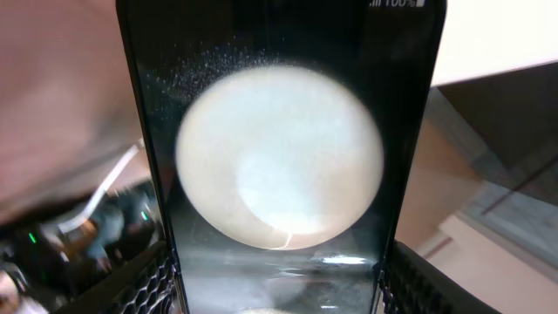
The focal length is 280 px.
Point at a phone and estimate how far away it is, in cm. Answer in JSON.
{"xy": [279, 167], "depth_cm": 7.7}
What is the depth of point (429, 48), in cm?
6.5
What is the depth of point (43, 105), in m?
0.284
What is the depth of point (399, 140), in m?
0.074
